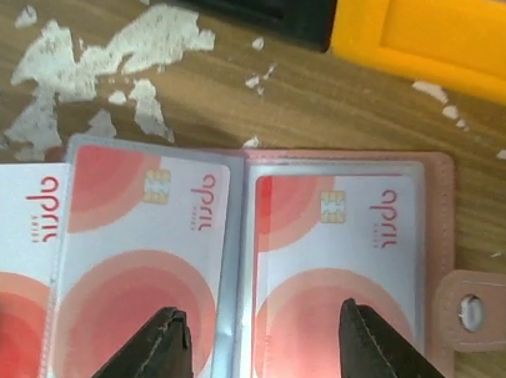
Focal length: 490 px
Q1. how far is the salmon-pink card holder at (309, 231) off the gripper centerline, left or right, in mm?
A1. My estimate is 16 mm right.

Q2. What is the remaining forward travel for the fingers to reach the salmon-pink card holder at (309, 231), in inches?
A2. Looks like 2.8 in.

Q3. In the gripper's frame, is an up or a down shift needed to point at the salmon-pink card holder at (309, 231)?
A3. Shift down.

